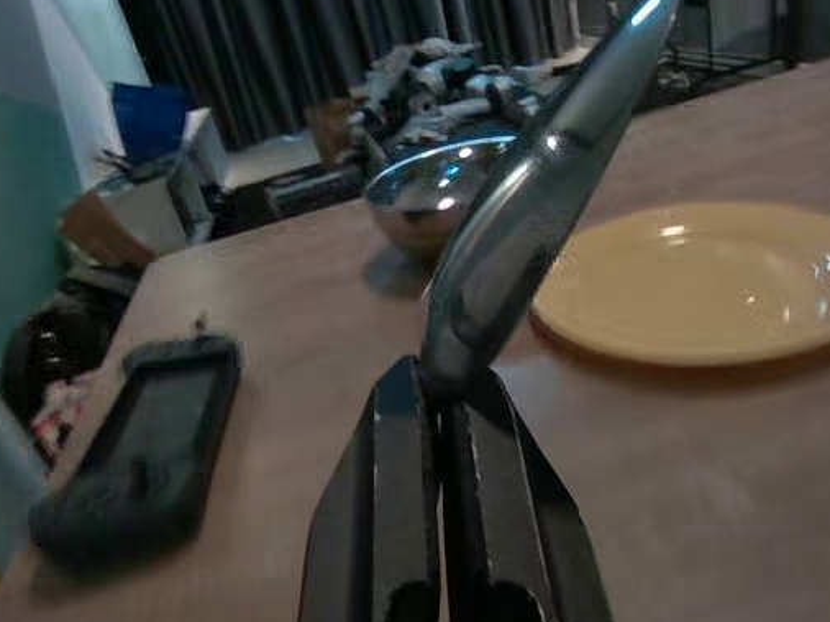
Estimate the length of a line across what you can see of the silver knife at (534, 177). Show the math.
Physical span ~ 1.3 cm
Endpoints: (501, 158), (585, 206)
Span in the image = sqrt((585 - 501)**2 + (206 - 158)**2) = 97 px
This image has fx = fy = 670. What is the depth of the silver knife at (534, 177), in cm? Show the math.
Distance from the camera = focal length * physical span / span in the image = 670 * 1.3 / 97 = 9.0 cm
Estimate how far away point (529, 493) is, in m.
0.07
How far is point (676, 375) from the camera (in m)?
0.36
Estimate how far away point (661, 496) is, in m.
0.30
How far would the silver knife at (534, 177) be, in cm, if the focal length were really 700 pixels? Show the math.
Distance from the camera = focal length * physical span / span in the image = 700 * 1.3 / 97 = 9.4 cm
